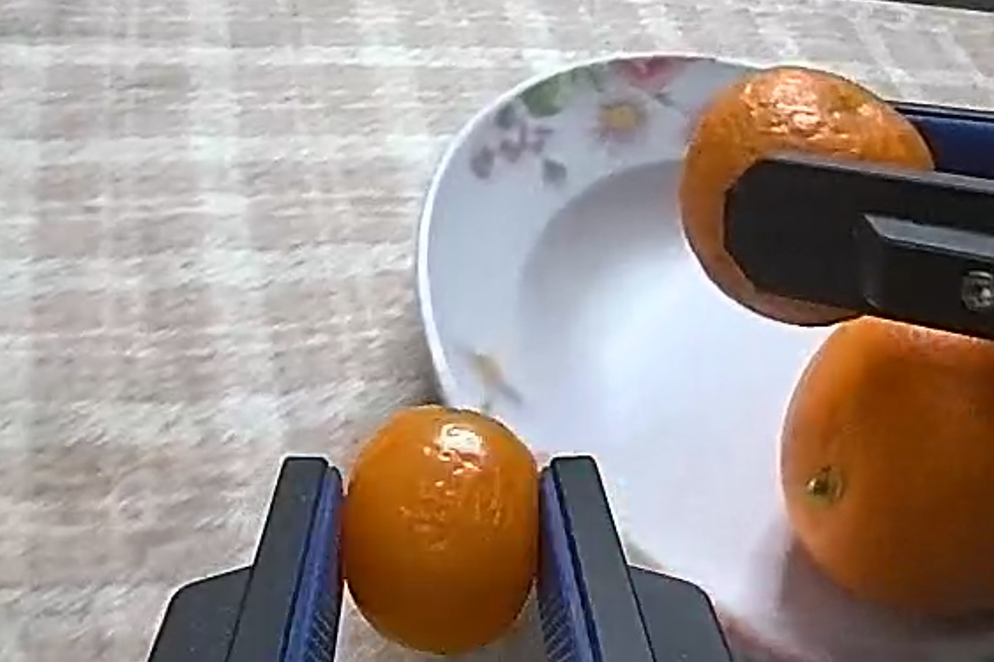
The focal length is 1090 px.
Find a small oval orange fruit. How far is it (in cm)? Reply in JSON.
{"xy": [445, 484], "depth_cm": 11.4}
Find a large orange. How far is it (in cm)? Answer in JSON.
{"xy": [936, 484], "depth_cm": 16.2}
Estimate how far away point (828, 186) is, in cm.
13.2
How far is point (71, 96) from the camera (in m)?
0.262
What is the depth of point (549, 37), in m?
0.332
